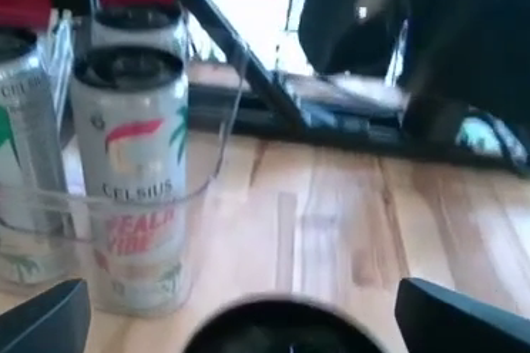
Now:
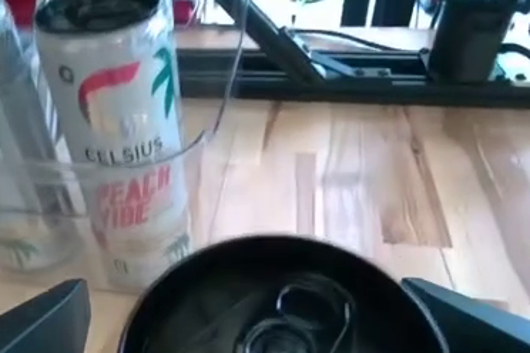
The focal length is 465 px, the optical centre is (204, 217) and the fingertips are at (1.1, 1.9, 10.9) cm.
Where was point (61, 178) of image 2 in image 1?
[70, 206]
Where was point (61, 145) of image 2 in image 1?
[79, 179]
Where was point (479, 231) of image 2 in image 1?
[436, 280]
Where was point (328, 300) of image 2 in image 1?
out of view
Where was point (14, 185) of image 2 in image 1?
[28, 209]
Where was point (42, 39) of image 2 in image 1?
[77, 88]
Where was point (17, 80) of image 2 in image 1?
[43, 115]
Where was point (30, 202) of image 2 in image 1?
[39, 224]
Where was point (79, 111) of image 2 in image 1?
[103, 154]
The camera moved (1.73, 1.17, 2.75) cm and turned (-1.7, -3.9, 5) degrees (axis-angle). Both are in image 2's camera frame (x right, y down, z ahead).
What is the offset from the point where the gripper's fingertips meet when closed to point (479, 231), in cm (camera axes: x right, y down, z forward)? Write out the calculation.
Same point in image 1: (436, 280)
Lens distortion: small
Corrected for the turn = (436, 280) rotated by (1.7, 3.9, -5) degrees = (480, 246)
Disparity in y = 246 - 231 = 15 px
Pixels from centre = 246 - 217 = 29 px
Depth = (focal length × move down - pixels from centre × move ahead) / disparity = (465 × 1.17 - 29 × 2.75) / 15 = (544.05 - 79.75) / 15 = 464.3 / 15 = 31.0 cm
Right of the camera = (x - centre x) × depth / focal length = (479 - 204) × 31.0 / 465 = 18.3 cm
Down from the camera = (y - centre y) × depth / focal length = (231 - 217) × 31.0 / 465 = 0.9 cm
Offset = (right, down, depth) - fingertips = (18.3, 0.9, 31.0) - (1.1, 1.9, 10.9) = (17.2, -1.0, 20.1) cm
If I closed now, would that point be between the fingertips? no
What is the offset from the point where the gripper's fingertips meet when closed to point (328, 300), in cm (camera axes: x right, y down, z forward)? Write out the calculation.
Same point in image 1: out of view, so can't triangulate
Depth ≈ 8.6 cm
Right of the camera = (x - centre x) × depth / focal length = (328 - 204) × 8.6 / 465 = 2.3 cm
Down from the camera = (y - centre y) × depth / focal length = (300 - 217) × 8.6 / 465 = 1.5 cm
Offset = (right, down, depth) - fingertips = (2.3, 1.5, 8.6) - (1.1, 1.9, 10.9) = (1.2, -0.4, -2.3) cm
If I closed now, would that point be between the fingertips? maybe
